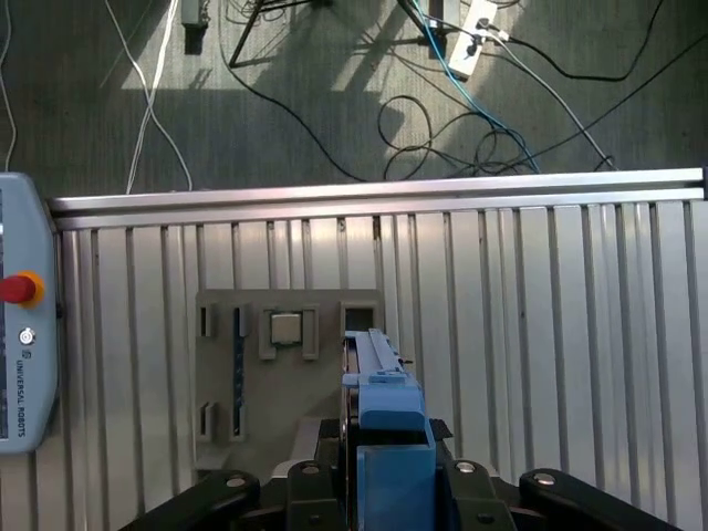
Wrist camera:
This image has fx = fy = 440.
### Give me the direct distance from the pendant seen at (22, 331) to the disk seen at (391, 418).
Roughly 486mm

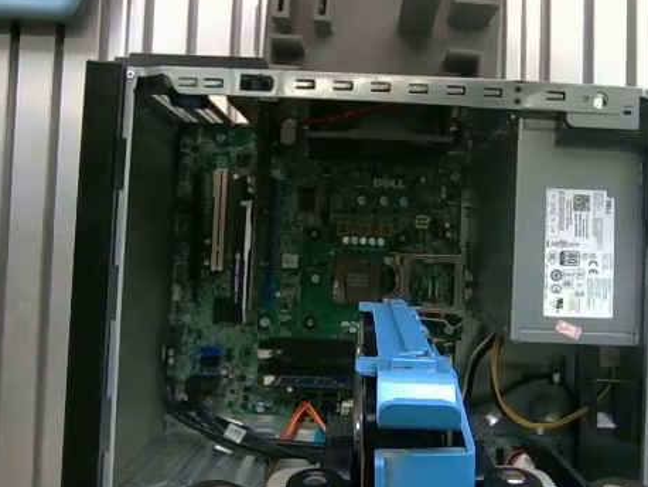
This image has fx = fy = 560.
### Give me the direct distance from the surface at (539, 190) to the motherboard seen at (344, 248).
Roughly 189mm

